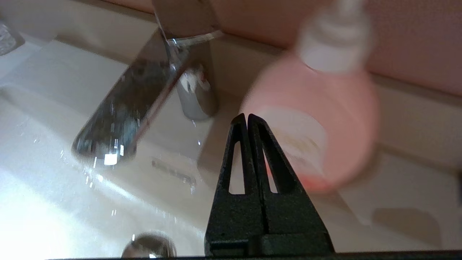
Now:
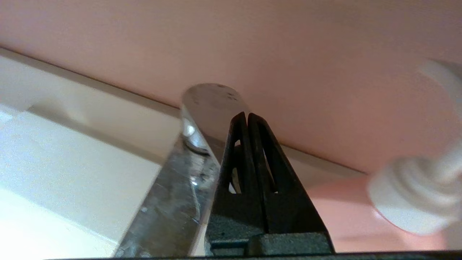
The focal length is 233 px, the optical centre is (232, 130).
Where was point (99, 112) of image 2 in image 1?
[107, 31]
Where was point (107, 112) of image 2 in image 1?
[112, 29]
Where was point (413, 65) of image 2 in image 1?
out of view
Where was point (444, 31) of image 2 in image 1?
out of view
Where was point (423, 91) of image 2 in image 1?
out of view
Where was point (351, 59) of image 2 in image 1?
out of view
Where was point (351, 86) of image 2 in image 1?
out of view
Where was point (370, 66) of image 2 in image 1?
out of view
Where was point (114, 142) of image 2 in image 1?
[124, 60]
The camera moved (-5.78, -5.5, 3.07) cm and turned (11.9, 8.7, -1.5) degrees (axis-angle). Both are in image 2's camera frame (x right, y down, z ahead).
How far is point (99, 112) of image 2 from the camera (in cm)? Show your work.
Match in image 1: (107, 31)
Lens distortion: small
Without the rotation = (107, 31) rotated by (-11.9, -8.7, 1.5) degrees = (70, 74)
Parallax in y = 74 - 112 = -38 px
Pixels from centre = 74 - 130 = -56 px
Depth = (focal length * move down - pixels from centre * move ahead) / parallax = (233 * (-5.5) - (-56) * 3.07) / (-38) = (-1281.5 - (-171.92)) / (-38) = -1109.58 / (-38) = 29.2 cm
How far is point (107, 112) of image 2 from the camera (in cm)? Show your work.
Match in image 1: (112, 29)
Lens distortion: small
Without the rotation = (112, 29) rotated by (-11.9, -8.7, 1.5) degrees = (76, 73)
Parallax in y = 73 - 112 = -39 px
Pixels from centre = 73 - 130 = -57 px
Depth = (focal length * move down - pixels from centre * move ahead) / parallax = (233 * (-5.5) - (-57) * 3.07) / (-39) = (-1281.5 - (-174.99)) / (-39) = -1106.51 / (-39) = 28.4 cm
